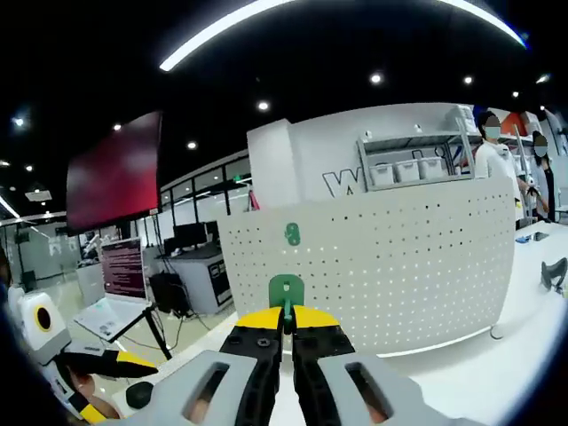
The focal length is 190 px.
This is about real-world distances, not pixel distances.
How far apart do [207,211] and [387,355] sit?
4407 millimetres

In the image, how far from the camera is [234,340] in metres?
0.064

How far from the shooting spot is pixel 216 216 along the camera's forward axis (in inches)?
157.95

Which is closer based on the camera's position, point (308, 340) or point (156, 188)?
point (308, 340)

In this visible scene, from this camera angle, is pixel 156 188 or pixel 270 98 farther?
pixel 270 98

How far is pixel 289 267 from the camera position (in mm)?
374

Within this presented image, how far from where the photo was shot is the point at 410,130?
2169mm

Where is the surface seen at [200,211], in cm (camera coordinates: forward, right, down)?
(423.6, -212.1, -18.9)

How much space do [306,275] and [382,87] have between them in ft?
10.915

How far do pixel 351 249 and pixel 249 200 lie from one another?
2528mm

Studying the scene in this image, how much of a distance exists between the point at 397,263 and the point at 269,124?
9.531 feet

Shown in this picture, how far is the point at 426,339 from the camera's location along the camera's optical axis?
0.268 metres

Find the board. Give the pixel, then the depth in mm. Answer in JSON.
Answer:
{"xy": [382, 266], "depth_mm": 305}

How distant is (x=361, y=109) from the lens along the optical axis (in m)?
2.426

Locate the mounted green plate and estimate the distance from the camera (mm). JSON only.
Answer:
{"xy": [291, 234], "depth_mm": 366}

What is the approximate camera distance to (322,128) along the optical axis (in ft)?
8.768

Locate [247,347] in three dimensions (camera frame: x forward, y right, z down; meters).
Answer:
(0.061, -0.016, 0.051)

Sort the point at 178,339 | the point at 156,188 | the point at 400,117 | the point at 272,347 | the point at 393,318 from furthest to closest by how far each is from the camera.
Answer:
1. the point at 400,117
2. the point at 178,339
3. the point at 156,188
4. the point at 393,318
5. the point at 272,347

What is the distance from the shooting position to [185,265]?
6.780 feet
